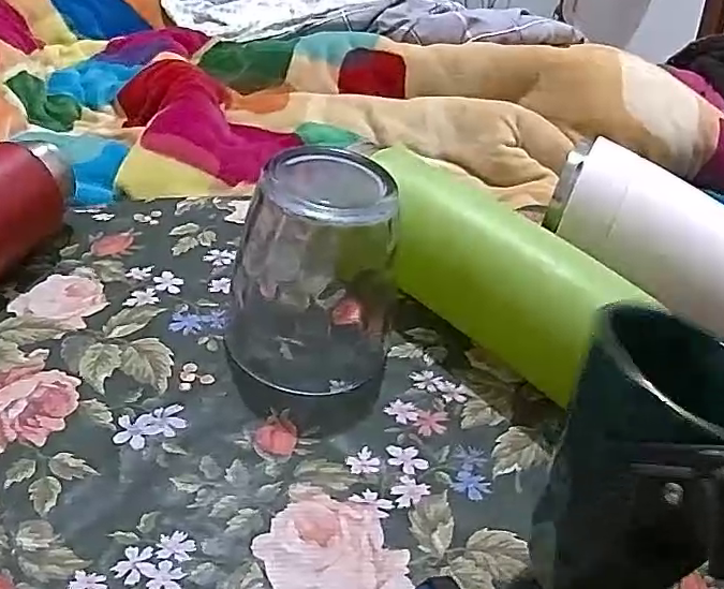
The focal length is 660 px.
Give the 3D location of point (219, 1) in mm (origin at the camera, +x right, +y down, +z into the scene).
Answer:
(-194, -467, 956)

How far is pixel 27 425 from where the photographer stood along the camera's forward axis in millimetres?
228

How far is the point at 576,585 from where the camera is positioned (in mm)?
169

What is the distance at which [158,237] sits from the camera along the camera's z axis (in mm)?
332

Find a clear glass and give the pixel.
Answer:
(311, 283)

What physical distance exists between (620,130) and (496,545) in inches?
23.81

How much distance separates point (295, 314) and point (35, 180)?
0.15 m

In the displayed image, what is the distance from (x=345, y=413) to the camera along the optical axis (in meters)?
0.26

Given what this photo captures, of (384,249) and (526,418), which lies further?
(526,418)

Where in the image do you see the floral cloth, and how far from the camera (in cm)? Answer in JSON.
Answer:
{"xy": [70, 535], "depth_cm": 19.6}

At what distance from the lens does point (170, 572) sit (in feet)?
0.64

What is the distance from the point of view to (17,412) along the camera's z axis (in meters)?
0.23

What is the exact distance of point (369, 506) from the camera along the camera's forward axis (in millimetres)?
231

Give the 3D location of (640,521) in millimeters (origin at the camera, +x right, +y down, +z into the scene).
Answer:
(70, 50, 144)

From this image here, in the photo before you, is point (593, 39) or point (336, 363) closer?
point (336, 363)

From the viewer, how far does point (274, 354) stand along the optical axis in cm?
25.9

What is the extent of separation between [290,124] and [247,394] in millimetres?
468

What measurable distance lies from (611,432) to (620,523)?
0.02 meters

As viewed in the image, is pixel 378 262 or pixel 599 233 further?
pixel 599 233
